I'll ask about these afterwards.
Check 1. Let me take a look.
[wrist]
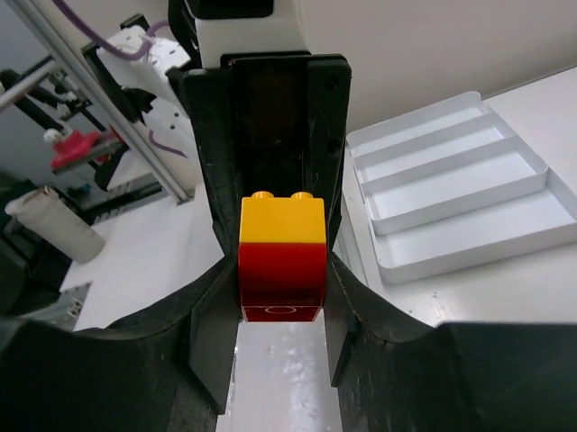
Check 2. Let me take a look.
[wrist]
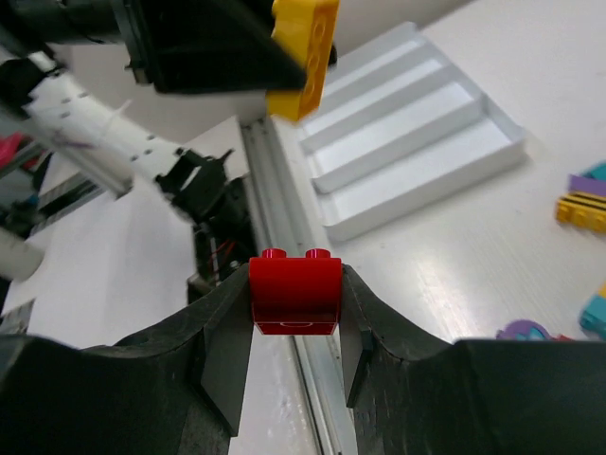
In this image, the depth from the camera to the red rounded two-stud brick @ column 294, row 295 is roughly 12.7 centimeters.
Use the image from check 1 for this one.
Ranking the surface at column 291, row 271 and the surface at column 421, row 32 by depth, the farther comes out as the surface at column 421, row 32.
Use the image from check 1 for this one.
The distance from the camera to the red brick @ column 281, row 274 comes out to 12.7 centimeters.
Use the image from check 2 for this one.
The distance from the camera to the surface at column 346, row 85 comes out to 63.5 centimeters.
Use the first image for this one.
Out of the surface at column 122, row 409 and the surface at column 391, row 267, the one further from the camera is the surface at column 391, row 267.
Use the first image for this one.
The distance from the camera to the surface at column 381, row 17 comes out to 65.6 centimeters.
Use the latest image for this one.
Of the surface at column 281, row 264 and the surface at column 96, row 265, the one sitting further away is the surface at column 96, row 265.
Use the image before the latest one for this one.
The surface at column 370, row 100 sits 76.4 centimeters from the camera.
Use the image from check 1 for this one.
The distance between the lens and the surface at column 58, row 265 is 232.1 centimeters.
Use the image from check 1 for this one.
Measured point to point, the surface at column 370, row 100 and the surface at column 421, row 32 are 15.7 centimeters apart.
